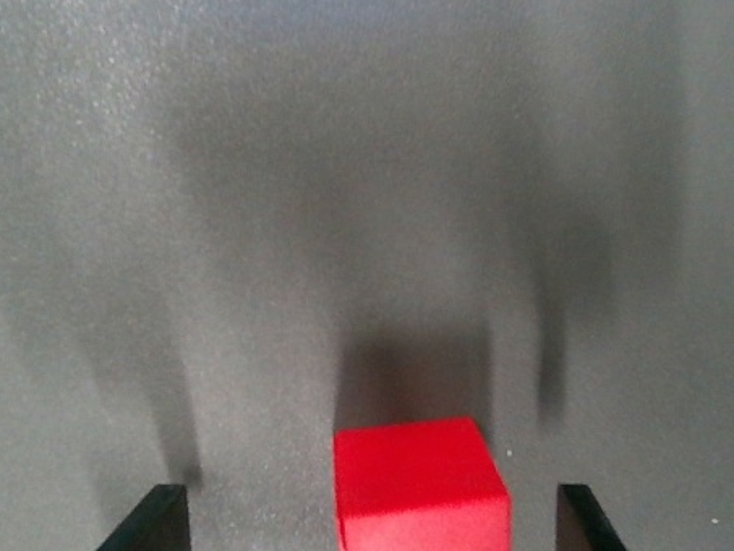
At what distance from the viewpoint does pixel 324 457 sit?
16.0 cm

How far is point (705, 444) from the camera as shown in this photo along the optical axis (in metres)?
0.169

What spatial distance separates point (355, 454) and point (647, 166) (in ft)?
0.320

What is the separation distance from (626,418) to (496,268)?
58mm

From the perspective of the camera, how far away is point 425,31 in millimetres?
134

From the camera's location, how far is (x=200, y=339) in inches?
5.84

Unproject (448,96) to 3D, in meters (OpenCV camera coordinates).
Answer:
(0.018, -0.039, 0.138)

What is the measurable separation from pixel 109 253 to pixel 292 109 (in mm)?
51

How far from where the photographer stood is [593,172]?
14.5 centimetres

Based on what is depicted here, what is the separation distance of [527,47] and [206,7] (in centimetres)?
6.8

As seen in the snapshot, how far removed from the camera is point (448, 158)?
142 millimetres

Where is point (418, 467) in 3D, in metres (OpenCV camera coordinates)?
(0.012, 0.043, 0.140)

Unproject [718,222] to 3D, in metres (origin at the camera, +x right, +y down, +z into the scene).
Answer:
(0.088, -0.013, 0.152)

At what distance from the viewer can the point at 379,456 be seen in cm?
14.6

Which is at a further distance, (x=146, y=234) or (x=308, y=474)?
(x=308, y=474)

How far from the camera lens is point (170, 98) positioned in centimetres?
13.3

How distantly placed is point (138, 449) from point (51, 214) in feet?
0.194

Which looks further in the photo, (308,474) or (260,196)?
(308,474)

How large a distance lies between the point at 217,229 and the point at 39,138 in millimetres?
40

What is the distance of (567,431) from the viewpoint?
0.164 metres

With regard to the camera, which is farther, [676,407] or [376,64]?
[676,407]
